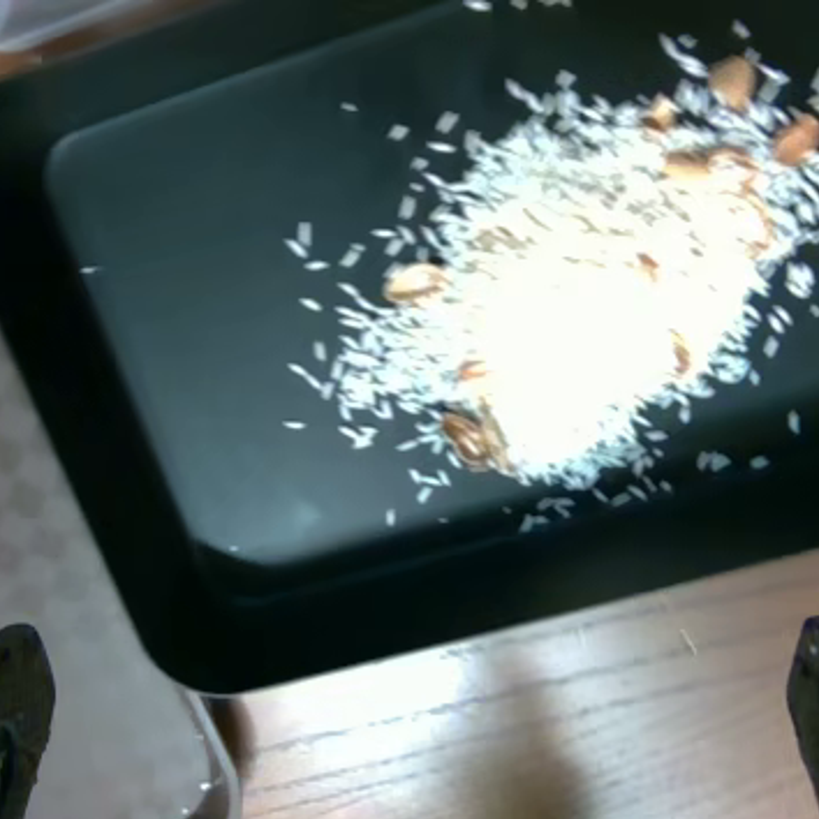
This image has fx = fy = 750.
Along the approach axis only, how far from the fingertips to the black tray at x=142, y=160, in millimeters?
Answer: 168 millimeters
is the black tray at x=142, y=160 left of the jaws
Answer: yep
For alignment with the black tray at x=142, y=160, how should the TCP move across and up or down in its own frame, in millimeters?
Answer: left by 81 millimeters, then up by 46 millimeters
